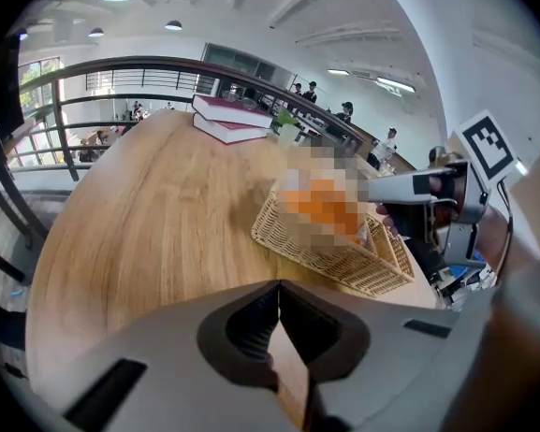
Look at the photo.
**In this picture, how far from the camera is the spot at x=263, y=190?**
319 millimeters

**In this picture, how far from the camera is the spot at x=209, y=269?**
167 millimeters

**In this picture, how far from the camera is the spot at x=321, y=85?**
4344 millimeters

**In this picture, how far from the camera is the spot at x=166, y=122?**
369 millimeters

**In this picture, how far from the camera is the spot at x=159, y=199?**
199 millimeters

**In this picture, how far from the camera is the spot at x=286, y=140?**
567 millimeters

